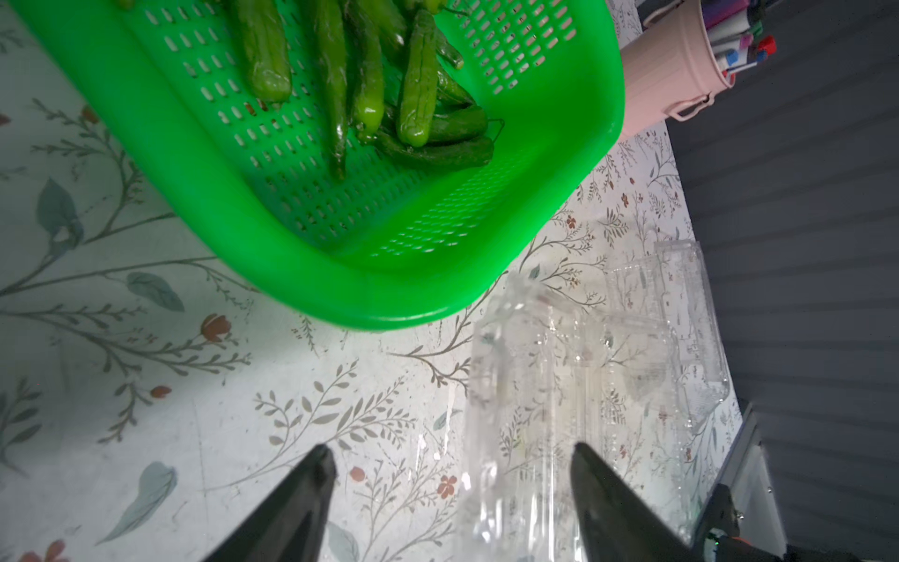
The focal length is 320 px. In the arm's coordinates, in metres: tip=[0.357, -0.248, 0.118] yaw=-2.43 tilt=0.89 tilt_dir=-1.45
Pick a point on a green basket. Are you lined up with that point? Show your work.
Green basket: at (423, 229)
Spot straight below the gripper: (346, 413)
Gap right in the image ≈ 0.025 m
Gap up in the image ≈ 0.095 m
Image right, in the arm's axes = (cos(yaw), sin(yaw)) = (cos(-2.43), sin(-2.43)) = (-0.757, -0.653)
Image up, in the arm's axes = (-sin(yaw), cos(yaw)) = (0.653, -0.757)
Move = gap right × image right + gap up × image up = 0.025 × (-0.757, -0.653) + 0.095 × (0.653, -0.757) = (0.043, -0.088) m
Target = tip + move = (0.357, -0.248) + (0.043, -0.088) = (0.400, -0.336) m
Distance to move = √(0.043² + (-0.088)²) = 0.098 m
Lined up (within 0.02 m)? 0.098 ≥ 0.02, so no
